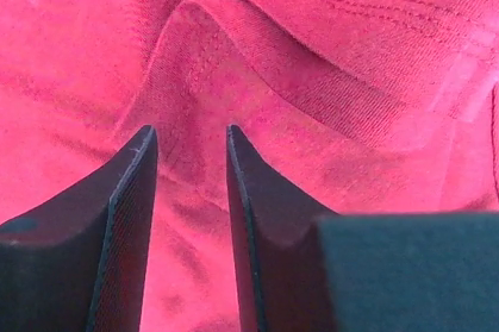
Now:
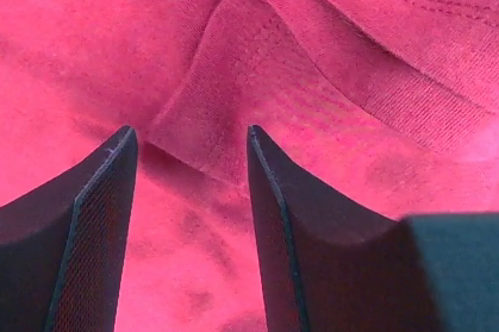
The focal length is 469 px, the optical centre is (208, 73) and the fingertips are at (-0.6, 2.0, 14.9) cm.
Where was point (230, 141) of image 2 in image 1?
[187, 145]
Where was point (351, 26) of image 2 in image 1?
[284, 32]
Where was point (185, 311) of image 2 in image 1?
[159, 315]
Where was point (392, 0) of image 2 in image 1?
[320, 7]
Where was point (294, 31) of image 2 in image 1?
[234, 39]
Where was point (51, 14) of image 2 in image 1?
[20, 33]
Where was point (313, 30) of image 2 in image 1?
[251, 37]
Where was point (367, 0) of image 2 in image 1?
[298, 8]
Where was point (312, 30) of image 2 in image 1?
[250, 37]
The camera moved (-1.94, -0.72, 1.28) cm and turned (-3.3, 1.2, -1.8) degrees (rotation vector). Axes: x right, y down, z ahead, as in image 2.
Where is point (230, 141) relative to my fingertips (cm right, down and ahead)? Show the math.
Same point in image 1: (187, 145)
Lens distortion: small
Without the rotation = (187, 145) rotated by (3.3, -1.2, 1.8) degrees = (176, 117)
Shift in x = 176 − 230 = -54 px
Pixels from centre = 176 − 208 = -32 px
Depth = (focal length × move right − pixels from centre × move ahead) ÷ shift = (469 × (-1.94) − (-32) × 1.28) ÷ (-54) = (-909.86 − (-40.96)) ÷ (-54) = -868.9 ÷ (-54) = 16.1 cm
Right of the camera = (x − centre x) × depth ÷ focal length = (230 − 208) × 16.1 ÷ 469 = 0.8 cm
Down from the camera = (y − centre y) × depth ÷ focal length = (141 − 73) × 16.1 ÷ 469 = 2.3 cm
From the fingertips = (right, down, depth) − fingertips = (0.8, 2.3, 16.1) − (-0.6, 2.0, 14.9) = (1.4, 0.3, 1.2) cm
Between the fingers? maybe
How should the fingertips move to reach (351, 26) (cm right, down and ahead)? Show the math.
Same point in image 1: (284, 32)
Lens distortion: small
Without the rotation = (284, 32) rotated by (3.3, -1.2, 1.8) degrees = (276, 7)
Shift in x = 276 − 351 = -75 px
Pixels from centre = 276 − 208 = 68 px
Depth = (focal length × move right − pixels from centre × move ahead) ÷ shift = (469 × (-1.94) − 68 × 1.28) ÷ (-75) = (-909.86 − 87.04) ÷ (-75) = -996.9 ÷ (-75) = 13.3 cm
Right of the camera = (x − centre x) × depth ÷ focal length = (351 − 208) × 13.3 ÷ 469 = 4.1 cm
Down from the camera = (y − centre y) × depth ÷ focal length = (26 − 73) × 13.3 ÷ 469 = -1.3 cm
From the fingertips = (right, down, depth) − fingertips = (4.1, -1.3, 13.3) − (-0.6, 2.0, 14.9) = (4.7, -3.3, -1.6) cm
Between the fingers? no
